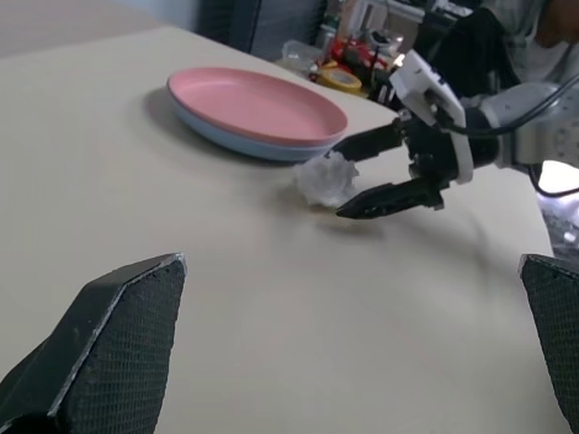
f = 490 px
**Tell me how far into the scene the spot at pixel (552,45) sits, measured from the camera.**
108 cm.

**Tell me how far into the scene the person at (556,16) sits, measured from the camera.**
103 cm.

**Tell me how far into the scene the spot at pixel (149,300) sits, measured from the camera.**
8 cm.

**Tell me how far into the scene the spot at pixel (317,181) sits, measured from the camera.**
40 cm.

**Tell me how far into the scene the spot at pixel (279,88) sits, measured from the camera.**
60 cm.

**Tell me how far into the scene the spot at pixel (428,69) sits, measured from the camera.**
34 cm.

